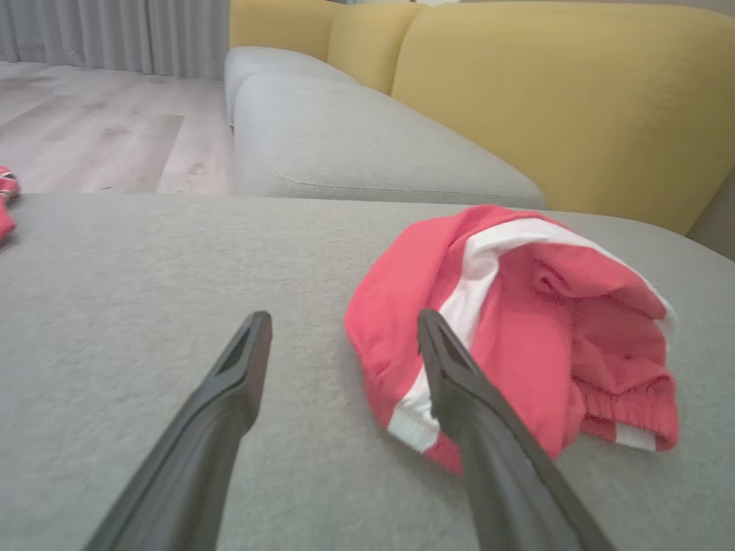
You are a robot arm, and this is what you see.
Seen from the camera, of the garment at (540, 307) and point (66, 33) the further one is point (66, 33).
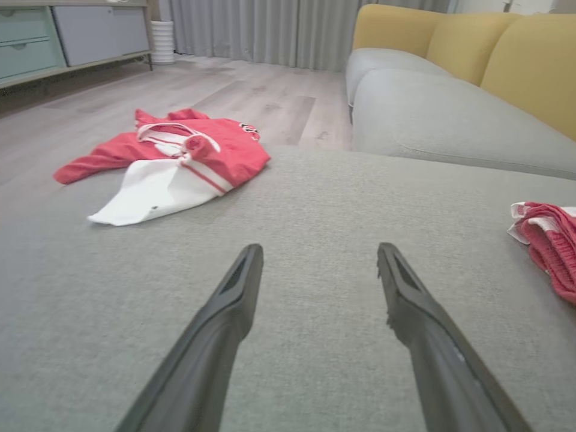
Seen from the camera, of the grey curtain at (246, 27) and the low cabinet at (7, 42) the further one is the grey curtain.
